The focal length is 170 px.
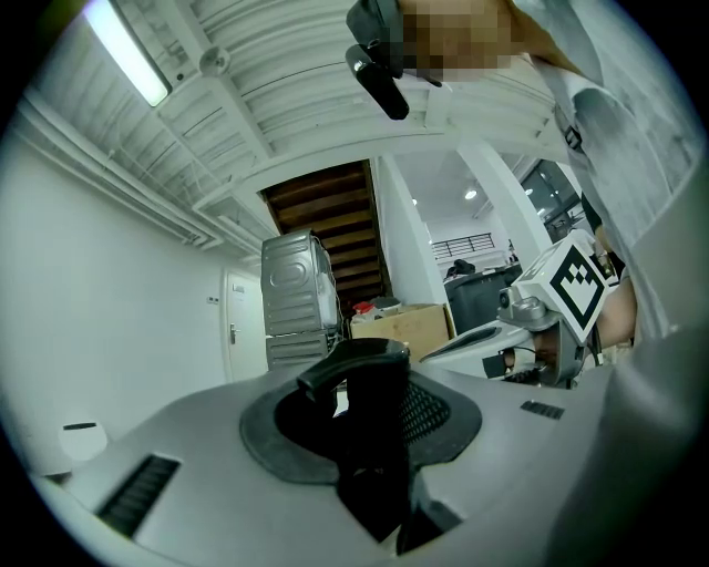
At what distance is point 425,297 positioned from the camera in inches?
49.85

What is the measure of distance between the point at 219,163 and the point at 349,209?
1.650 meters

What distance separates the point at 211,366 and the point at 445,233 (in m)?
4.917

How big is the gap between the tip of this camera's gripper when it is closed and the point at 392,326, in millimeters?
824

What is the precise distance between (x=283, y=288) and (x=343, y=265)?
159.4cm

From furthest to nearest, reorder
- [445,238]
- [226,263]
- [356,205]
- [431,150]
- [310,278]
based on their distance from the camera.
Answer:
[445,238], [226,263], [356,205], [431,150], [310,278]

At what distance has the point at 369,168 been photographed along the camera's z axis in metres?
1.725

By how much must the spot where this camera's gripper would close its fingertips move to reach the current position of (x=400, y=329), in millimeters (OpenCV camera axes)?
(240, 208, 771)

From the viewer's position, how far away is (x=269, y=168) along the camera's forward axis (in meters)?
1.368

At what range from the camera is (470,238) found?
10.758ft

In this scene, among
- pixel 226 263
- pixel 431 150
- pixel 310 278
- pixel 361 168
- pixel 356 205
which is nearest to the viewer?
pixel 310 278

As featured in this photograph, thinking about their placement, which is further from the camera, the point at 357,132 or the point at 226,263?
the point at 226,263

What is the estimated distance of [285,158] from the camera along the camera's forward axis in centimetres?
132.0

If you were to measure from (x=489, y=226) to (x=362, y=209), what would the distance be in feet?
11.021

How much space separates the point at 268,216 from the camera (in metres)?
2.041

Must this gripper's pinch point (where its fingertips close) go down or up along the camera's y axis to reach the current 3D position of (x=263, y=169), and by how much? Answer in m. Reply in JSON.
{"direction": "up", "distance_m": 1.165}

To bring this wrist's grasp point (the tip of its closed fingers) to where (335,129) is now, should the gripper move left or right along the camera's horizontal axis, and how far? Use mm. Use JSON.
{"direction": "left", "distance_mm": 211}

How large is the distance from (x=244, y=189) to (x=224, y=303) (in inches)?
74.82

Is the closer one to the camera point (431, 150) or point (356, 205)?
point (431, 150)

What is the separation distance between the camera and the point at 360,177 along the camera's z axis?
5.922 feet

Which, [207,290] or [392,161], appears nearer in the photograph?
[392,161]

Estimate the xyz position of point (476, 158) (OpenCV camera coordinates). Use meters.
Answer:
(1.216, -1.232, 1.227)

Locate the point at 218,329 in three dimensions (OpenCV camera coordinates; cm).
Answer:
(-214.1, 75.0, 215.2)

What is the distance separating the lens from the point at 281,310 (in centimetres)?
125.1

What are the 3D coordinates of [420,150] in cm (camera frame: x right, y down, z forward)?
(69.9, -141.7, 145.6)

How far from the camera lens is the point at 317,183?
1.780 meters

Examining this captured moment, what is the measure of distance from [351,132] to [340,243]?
138.7 centimetres
